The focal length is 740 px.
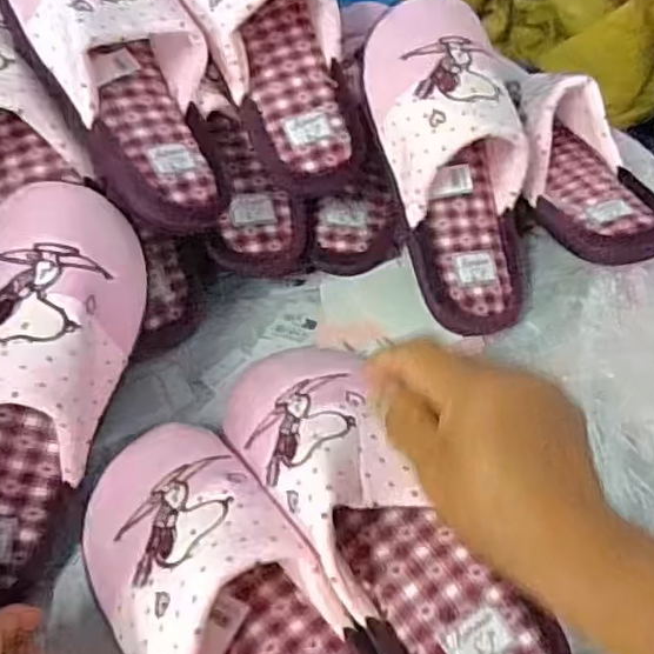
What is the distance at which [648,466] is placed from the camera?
44.6 cm

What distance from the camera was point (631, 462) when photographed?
0.448 m

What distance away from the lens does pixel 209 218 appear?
1.655 ft

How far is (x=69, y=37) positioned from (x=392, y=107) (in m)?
0.219

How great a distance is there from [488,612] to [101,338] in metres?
0.269

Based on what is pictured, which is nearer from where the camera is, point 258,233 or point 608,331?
point 608,331

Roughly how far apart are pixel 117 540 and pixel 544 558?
0.243 m

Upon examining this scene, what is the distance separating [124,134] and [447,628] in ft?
1.166

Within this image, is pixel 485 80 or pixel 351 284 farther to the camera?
pixel 351 284

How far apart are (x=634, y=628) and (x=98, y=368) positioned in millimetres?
322

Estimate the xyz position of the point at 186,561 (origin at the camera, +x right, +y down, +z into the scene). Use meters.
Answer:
(-0.070, 0.117, 0.379)

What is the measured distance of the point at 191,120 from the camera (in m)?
0.531

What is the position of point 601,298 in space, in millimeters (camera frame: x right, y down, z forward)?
(195, -21, 517)

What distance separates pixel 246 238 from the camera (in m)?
0.552

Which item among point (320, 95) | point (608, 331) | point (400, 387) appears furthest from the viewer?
point (320, 95)

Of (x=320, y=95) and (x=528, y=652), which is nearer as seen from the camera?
(x=528, y=652)

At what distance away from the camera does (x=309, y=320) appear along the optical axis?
1.882 feet

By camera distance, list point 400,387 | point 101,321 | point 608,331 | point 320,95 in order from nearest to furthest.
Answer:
1. point 400,387
2. point 101,321
3. point 608,331
4. point 320,95

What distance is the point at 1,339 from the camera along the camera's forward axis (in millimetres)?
415

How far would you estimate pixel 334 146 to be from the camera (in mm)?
542

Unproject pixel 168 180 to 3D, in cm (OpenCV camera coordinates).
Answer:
(-10.4, -9.7, 48.8)

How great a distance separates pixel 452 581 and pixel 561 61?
931mm

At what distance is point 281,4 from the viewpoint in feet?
1.845
